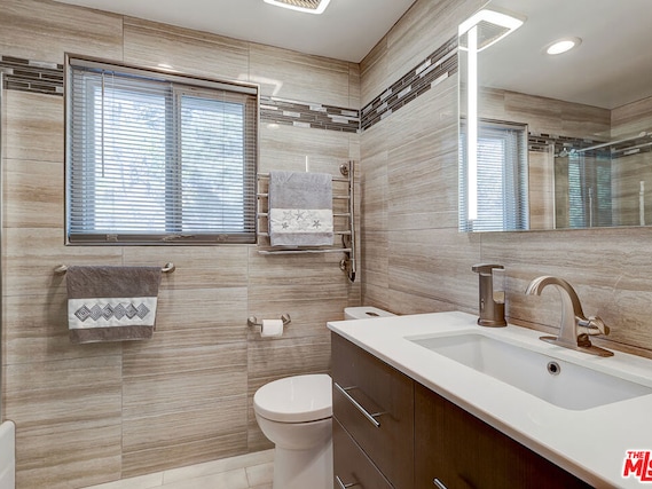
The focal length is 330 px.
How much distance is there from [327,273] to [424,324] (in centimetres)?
96

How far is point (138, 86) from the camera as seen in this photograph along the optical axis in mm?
1744

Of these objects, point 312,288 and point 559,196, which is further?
point 312,288

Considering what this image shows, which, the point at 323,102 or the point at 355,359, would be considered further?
the point at 323,102

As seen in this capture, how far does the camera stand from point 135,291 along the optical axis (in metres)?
1.61

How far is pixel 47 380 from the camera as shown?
1547 millimetres

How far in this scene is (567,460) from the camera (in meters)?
0.46

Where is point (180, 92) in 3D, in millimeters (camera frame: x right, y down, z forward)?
(-812, -848, 1822)

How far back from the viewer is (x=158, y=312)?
67.5 inches

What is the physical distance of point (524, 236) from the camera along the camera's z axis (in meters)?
1.14

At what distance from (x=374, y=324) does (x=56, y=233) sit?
5.12 feet

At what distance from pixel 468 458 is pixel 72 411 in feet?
6.02

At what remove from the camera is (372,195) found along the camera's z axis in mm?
2043

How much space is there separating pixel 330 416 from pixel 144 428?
1.02 m

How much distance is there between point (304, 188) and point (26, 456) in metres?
1.89

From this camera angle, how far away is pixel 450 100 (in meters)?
1.43

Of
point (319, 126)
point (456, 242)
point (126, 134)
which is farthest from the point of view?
point (319, 126)

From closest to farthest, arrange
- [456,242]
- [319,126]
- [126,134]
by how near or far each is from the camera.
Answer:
[456,242], [126,134], [319,126]

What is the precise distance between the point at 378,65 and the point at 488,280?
146 centimetres

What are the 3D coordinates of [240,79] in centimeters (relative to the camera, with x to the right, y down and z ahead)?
(-50, -95, 190)

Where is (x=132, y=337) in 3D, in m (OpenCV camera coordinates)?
(-0.95, 0.46, 1.59)

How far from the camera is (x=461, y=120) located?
1.37 metres
